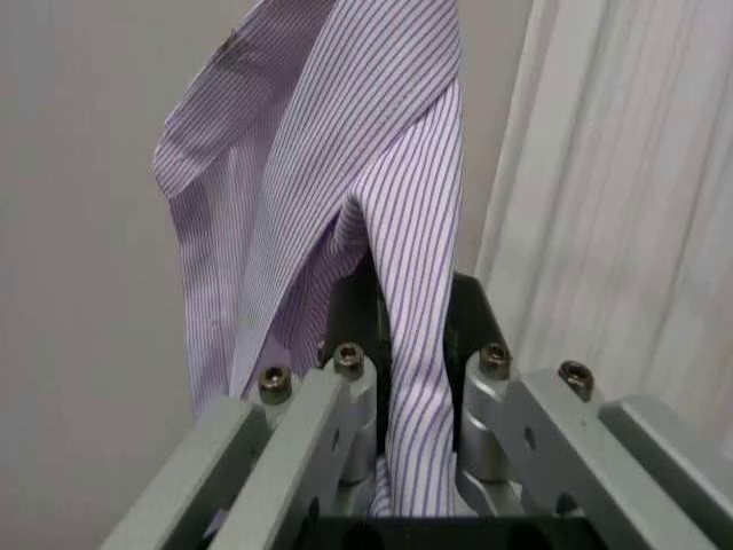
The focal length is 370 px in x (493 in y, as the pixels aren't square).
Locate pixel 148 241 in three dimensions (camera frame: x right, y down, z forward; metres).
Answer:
(-0.311, -0.040, 0.533)

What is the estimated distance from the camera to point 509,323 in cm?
66.4

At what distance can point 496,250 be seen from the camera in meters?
0.71

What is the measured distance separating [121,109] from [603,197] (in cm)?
67.7

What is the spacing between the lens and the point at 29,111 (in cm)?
46.5

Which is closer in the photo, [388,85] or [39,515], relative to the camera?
[388,85]

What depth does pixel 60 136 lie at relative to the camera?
1.560 feet

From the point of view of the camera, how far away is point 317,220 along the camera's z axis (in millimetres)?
133

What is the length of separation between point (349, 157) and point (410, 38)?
0.03 metres

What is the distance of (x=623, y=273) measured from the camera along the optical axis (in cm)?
50.6

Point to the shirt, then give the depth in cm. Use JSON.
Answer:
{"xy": [415, 206], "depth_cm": 11.3}

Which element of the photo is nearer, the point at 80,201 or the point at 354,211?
the point at 354,211

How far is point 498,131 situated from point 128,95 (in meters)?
0.62

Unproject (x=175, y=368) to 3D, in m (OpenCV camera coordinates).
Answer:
(-0.294, 0.106, 0.579)

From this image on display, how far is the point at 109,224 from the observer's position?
1.672 feet

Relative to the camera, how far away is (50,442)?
0.54 metres

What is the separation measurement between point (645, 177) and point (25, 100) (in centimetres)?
80.4

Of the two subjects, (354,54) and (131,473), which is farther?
(131,473)
